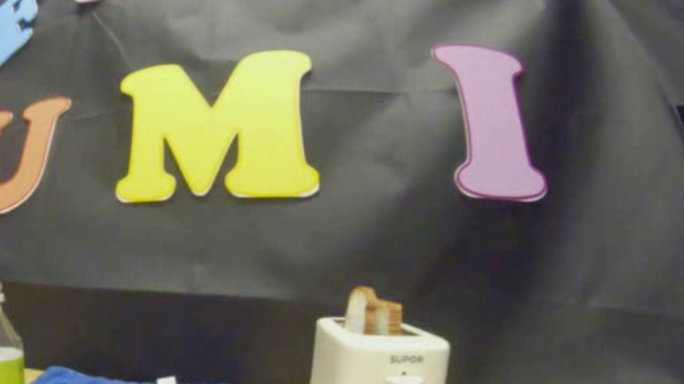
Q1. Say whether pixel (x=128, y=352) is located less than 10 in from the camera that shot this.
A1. no

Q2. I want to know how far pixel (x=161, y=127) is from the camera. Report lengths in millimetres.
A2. approximately 723 mm

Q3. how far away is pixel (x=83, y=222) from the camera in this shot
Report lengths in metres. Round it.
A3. approximately 0.66 m

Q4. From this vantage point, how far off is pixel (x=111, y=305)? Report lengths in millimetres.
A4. approximately 604 mm

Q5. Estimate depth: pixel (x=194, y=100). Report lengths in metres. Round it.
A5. approximately 0.74 m

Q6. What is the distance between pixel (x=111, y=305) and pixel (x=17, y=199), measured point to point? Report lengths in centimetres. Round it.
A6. approximately 35 cm

